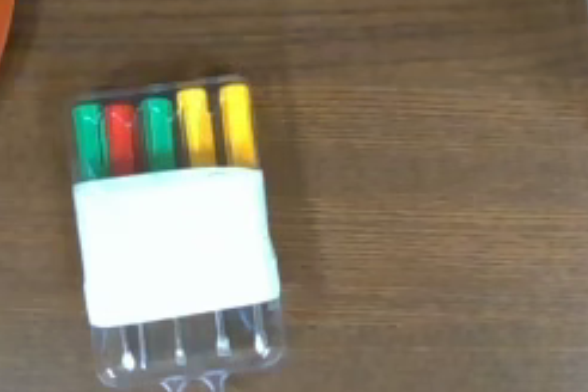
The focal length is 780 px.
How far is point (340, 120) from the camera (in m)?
0.31
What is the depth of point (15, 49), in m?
0.31
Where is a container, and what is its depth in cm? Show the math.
Position in the image: (180, 261)
Endpoints: (84, 266), (271, 241)
Apparent size = √((271 - 84)² + (266 - 241)²) = 189 px
True size ≈ 6.9 cm
Distance = focal length × true size / apparent size = 780 × 6.9 / 189 = 28.5 cm
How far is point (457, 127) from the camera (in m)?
0.31
